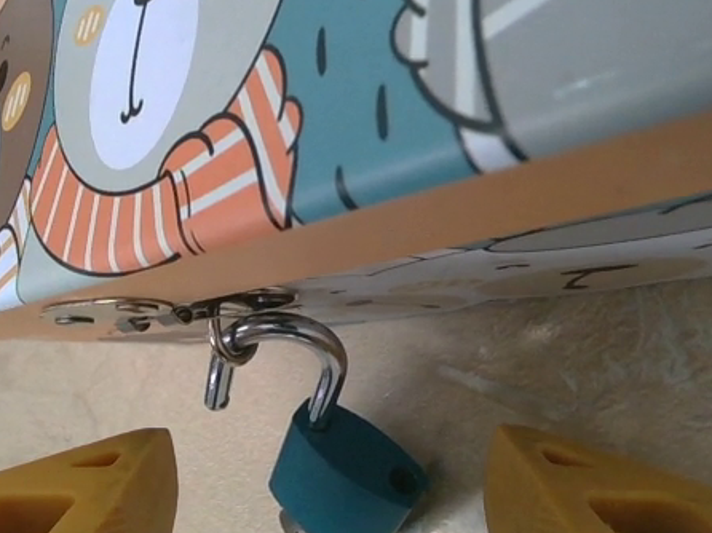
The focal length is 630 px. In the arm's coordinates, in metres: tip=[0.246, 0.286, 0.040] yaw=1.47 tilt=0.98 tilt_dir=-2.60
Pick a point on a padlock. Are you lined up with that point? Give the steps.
Padlock: pixel (347, 482)
Spot straight below the gripper: (382, 452)
Gap right in the image ≈ -0.003 m
Gap up in the image ≈ -0.004 m
Image right, in the arm's axes = (cos(yaw), sin(yaw)) = (cos(1.47), sin(1.47)) = (0.101, 0.995)
Image up, in the arm's axes = (-sin(yaw), cos(yaw)) = (-0.995, 0.101)
Move = gap right * image right + gap up * image up = -0.003 * (0.101, 0.995) + (-0.004) * (-0.995, 0.101) = (0.004, -0.003) m
Goal = tip + move = (0.246, 0.286) + (0.004, -0.003) = (0.250, 0.283) m
Distance to move = sqrt(0.004^2 + (-0.003)^2) = 0.005 m
Lined up (within 0.02 m)? 0.005 < 0.02, so yes
